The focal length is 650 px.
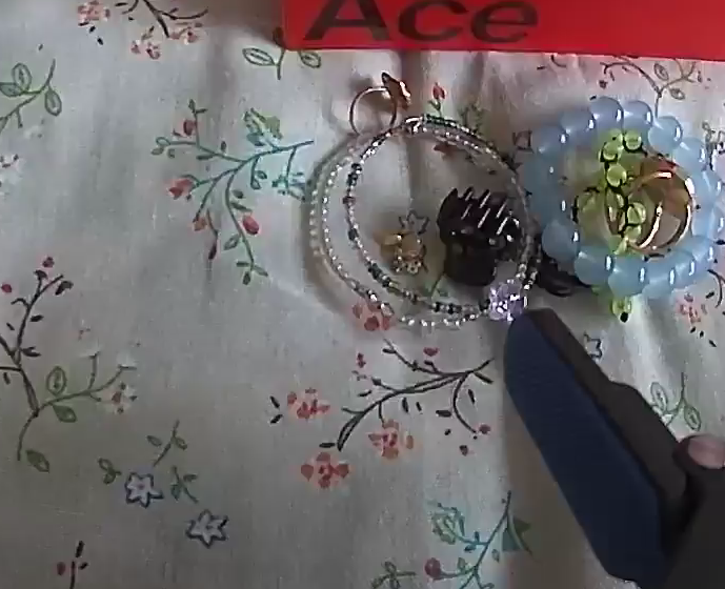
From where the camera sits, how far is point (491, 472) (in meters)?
0.17

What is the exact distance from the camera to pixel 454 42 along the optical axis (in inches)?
7.57

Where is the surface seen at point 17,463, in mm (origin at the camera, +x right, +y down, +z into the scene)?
(-83, 47, 144)

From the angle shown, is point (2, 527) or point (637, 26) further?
point (637, 26)

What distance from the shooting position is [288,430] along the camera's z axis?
0.16 metres

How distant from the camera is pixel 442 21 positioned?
18.1 centimetres

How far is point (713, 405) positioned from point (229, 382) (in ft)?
0.45

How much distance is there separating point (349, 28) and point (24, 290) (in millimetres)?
122

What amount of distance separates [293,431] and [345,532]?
0.03 metres

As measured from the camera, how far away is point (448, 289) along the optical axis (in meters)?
0.18

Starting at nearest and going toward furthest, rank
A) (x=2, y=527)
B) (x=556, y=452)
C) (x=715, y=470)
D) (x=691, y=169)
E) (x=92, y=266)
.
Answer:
(x=715, y=470), (x=556, y=452), (x=2, y=527), (x=92, y=266), (x=691, y=169)

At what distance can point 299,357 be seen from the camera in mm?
166

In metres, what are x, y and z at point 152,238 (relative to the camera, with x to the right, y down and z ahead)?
(-0.057, -0.015, 0.171)

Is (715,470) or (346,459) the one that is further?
(346,459)

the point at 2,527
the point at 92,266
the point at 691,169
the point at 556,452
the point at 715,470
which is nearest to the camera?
the point at 715,470

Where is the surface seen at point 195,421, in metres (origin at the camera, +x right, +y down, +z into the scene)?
(-0.040, 0.033, 0.156)

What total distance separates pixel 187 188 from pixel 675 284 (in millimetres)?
144

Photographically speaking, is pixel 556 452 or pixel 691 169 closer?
pixel 556 452

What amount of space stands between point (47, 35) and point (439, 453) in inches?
6.58

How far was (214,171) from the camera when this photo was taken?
6.95 inches

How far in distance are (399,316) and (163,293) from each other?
0.207ft

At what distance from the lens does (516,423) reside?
0.17m

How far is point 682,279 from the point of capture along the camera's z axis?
0.18 meters
